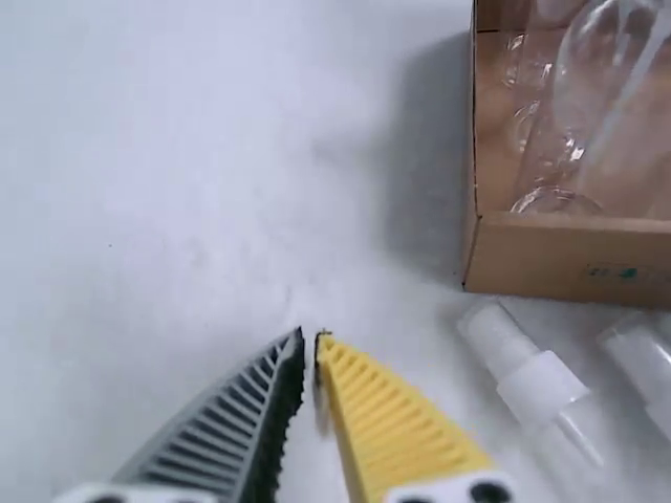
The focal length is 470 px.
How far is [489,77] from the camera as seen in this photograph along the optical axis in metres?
0.213

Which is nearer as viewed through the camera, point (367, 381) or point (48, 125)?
point (367, 381)

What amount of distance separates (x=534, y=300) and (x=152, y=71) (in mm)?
218

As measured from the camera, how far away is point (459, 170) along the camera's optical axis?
19.6 centimetres

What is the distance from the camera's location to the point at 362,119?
0.707 ft

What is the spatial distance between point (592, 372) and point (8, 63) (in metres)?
0.334

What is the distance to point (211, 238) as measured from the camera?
201 mm

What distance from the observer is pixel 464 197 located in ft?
0.624

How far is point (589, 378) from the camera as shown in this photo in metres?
0.155

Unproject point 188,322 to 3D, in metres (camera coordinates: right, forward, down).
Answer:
(-0.058, 0.186, 0.027)

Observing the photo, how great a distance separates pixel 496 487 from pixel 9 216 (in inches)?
9.36

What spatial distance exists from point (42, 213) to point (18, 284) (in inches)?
1.40

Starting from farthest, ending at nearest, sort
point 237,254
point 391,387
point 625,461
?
point 237,254 → point 625,461 → point 391,387

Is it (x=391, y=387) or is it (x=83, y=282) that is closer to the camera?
(x=391, y=387)

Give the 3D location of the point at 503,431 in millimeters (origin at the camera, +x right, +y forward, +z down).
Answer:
(54, 152, 57)

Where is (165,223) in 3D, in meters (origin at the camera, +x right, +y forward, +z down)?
(-0.075, 0.208, -0.013)

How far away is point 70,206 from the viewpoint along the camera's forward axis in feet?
0.722

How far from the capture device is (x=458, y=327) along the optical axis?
168 millimetres

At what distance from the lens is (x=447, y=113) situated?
20.9cm

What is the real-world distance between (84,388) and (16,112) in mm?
165

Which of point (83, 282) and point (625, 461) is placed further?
point (83, 282)

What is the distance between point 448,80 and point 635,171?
8.7cm

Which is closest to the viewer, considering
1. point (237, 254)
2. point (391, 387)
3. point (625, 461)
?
point (391, 387)
